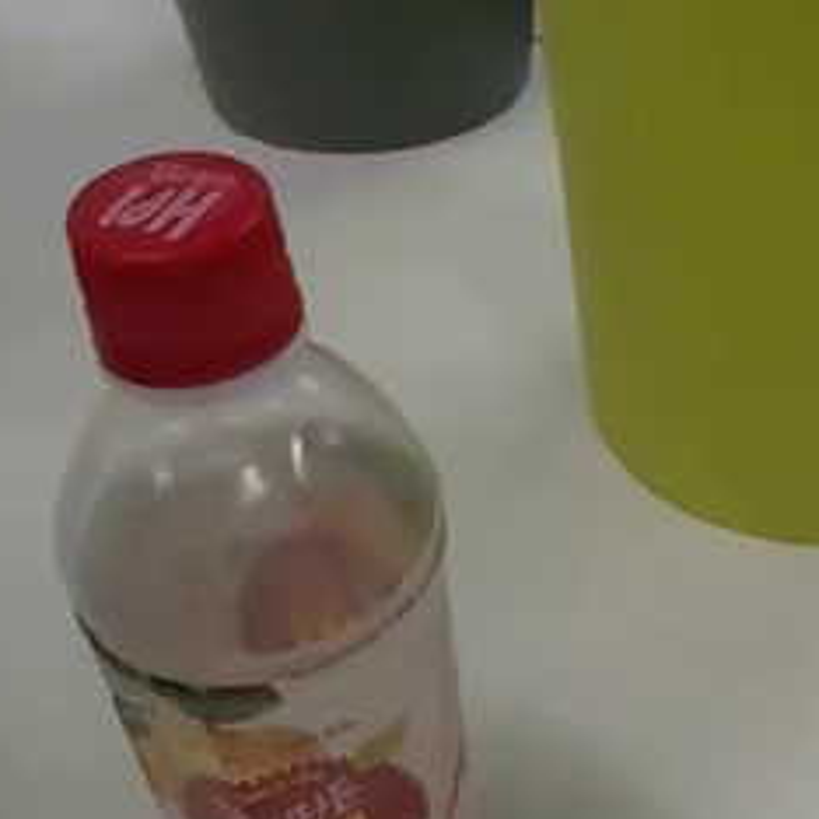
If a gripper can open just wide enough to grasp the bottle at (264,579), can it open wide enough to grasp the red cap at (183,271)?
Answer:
Yes.
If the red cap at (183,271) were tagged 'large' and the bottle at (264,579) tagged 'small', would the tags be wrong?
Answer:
Yes.
